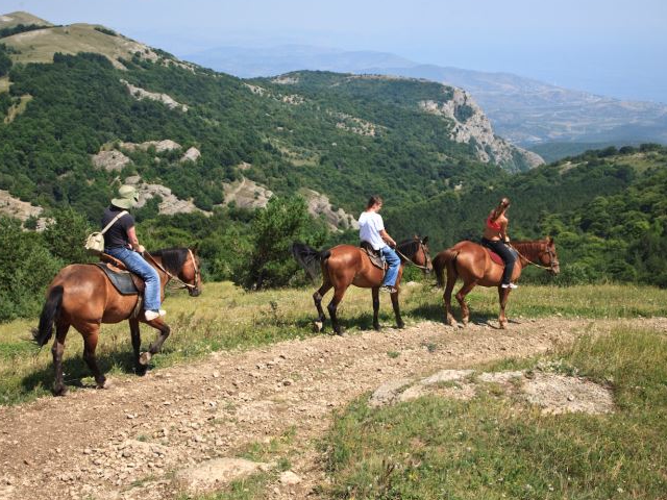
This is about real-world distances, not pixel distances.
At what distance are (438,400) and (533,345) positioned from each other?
20.9 ft

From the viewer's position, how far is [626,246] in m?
66.9

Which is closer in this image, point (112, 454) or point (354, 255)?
point (112, 454)

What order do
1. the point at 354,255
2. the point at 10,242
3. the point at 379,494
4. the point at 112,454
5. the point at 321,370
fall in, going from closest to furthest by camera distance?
the point at 379,494 → the point at 112,454 → the point at 321,370 → the point at 354,255 → the point at 10,242

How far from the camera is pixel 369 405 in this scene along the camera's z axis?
9.10 m

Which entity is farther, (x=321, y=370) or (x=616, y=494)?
(x=321, y=370)

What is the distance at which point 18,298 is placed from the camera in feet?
101

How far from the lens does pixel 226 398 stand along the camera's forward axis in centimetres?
966

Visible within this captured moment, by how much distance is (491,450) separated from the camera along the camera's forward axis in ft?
22.6

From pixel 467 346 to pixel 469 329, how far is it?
1.54 metres

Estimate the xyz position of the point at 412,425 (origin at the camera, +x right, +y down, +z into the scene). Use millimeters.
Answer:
(1187, 2656, 7637)

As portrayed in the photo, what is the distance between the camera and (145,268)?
10.4 m

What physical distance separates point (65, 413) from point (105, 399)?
0.76 meters

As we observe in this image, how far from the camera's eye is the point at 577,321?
16440mm

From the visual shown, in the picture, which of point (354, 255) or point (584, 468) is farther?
point (354, 255)

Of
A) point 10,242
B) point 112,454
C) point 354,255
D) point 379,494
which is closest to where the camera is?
point 379,494

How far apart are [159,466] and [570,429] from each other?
6.03 metres

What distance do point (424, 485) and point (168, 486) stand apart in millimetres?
3365

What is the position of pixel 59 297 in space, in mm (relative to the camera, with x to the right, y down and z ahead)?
(-4977, 864, 9009)

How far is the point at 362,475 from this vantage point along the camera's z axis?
6.43 meters

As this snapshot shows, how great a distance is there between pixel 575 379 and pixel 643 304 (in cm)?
1116

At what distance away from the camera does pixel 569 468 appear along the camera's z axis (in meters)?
6.56

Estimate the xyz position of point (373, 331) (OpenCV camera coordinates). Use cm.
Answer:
(114, 233, 1431)
